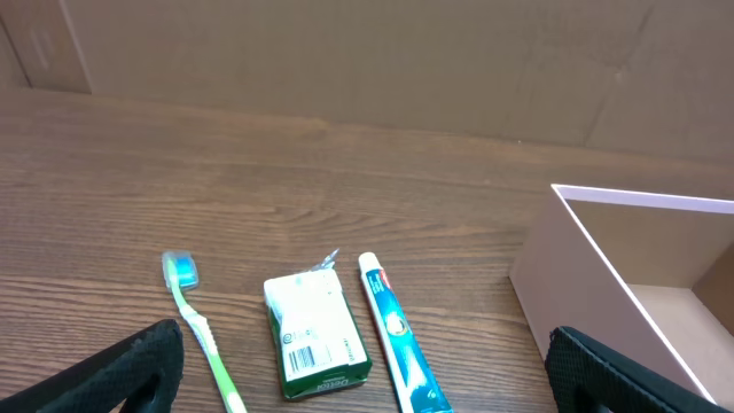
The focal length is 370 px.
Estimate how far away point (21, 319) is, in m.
0.261
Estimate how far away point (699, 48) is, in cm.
53.0
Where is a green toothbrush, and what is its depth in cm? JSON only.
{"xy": [179, 269], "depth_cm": 30.1}
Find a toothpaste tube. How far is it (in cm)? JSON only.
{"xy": [411, 378], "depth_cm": 24.4}
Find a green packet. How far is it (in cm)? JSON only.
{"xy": [325, 361], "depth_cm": 22.9}
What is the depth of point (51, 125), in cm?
48.8
